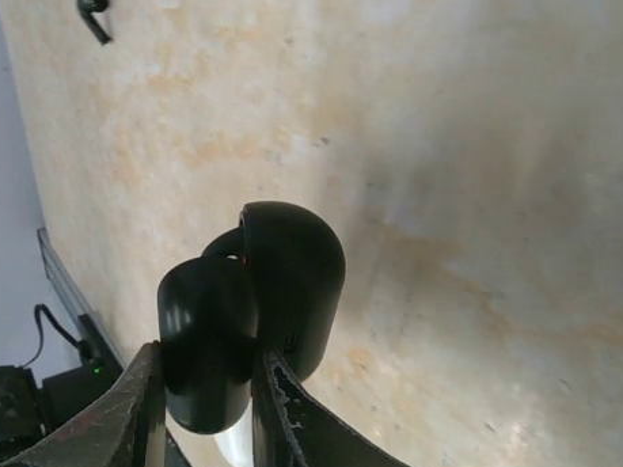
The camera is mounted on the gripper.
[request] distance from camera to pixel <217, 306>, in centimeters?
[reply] 12.3 centimeters
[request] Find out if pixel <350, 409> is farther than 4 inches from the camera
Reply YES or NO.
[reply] YES
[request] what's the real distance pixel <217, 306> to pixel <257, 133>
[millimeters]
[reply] 103 millimeters
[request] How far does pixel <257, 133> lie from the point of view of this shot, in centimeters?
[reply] 21.2 centimeters
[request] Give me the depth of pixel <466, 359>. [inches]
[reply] 6.0 inches
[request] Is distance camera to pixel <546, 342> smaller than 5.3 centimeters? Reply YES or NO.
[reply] NO
